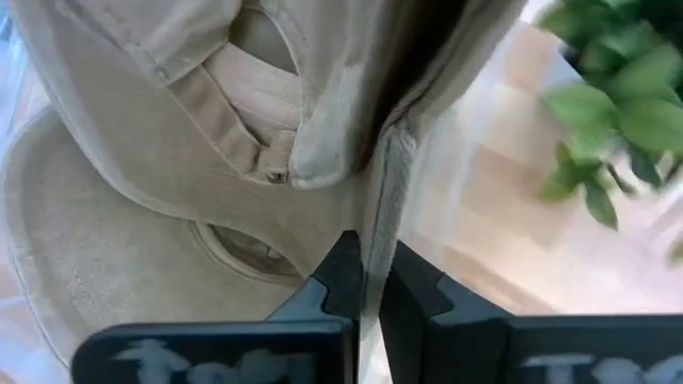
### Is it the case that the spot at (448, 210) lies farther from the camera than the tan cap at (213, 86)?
yes

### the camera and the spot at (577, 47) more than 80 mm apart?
yes

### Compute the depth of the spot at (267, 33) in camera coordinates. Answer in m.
0.201 m

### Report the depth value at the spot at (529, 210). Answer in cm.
23.5 cm

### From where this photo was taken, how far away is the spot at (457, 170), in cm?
24.7 cm

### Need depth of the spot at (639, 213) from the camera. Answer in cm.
22.0 cm

